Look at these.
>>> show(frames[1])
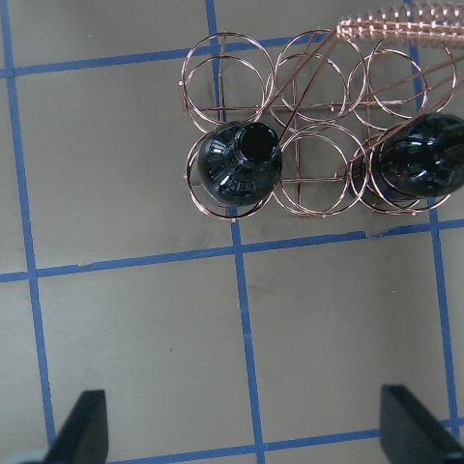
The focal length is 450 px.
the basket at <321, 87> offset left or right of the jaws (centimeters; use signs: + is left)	-12.1
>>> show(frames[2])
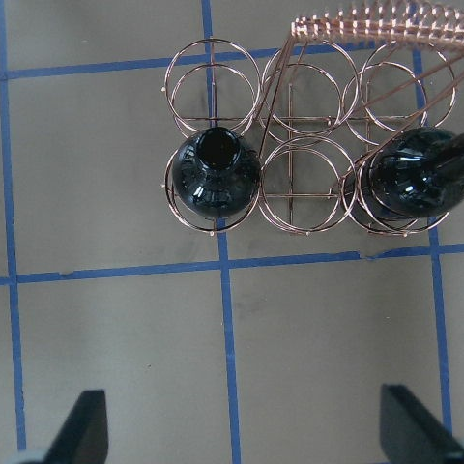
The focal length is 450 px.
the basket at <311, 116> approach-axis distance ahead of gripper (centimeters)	35.9
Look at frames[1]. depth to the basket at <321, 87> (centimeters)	52.5
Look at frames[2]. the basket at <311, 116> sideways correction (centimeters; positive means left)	-10.5
